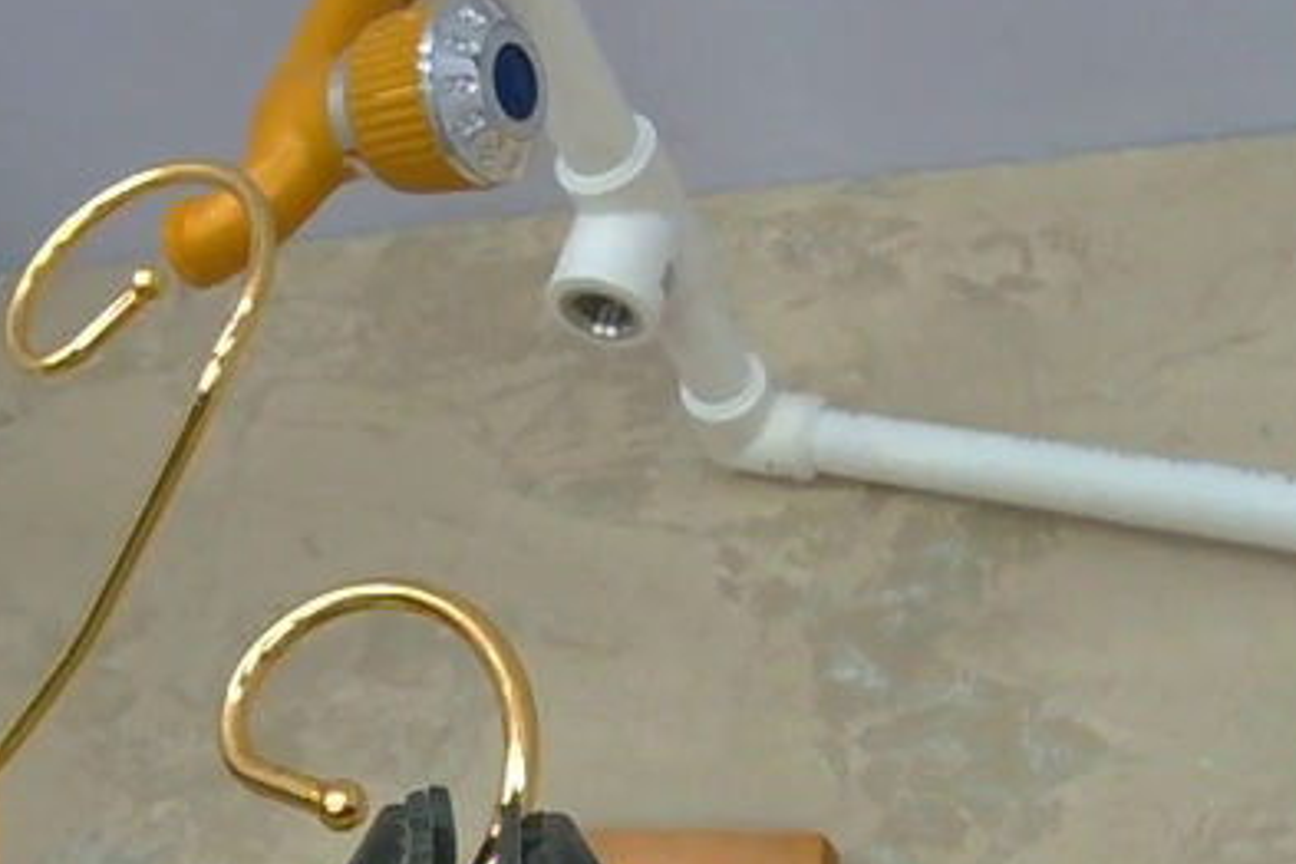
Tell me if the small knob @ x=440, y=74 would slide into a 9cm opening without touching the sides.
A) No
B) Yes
B) Yes
